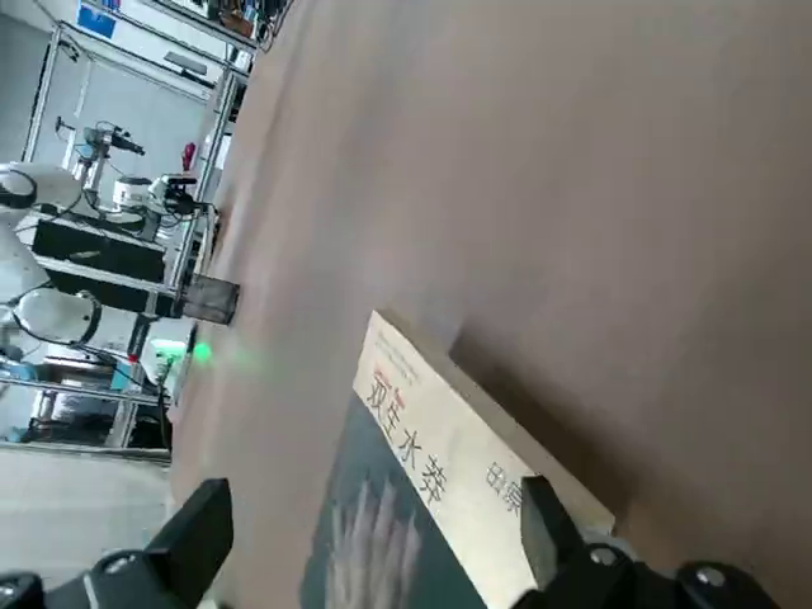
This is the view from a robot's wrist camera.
Operator: How far does the arm still need to advance before the fingertips are even with the dark-grey paperback at (406, 509)?
A. 77 millimeters
B. 50 millimeters
Robot: A. 77 millimeters
Operator: What horizontal-and-vertical displacement aligns the gripper with the dark-grey paperback at (406, 509)?
A. right 8 millimeters, down 53 millimeters
B. right 8 millimeters, up 53 millimeters
Robot: A. right 8 millimeters, down 53 millimeters
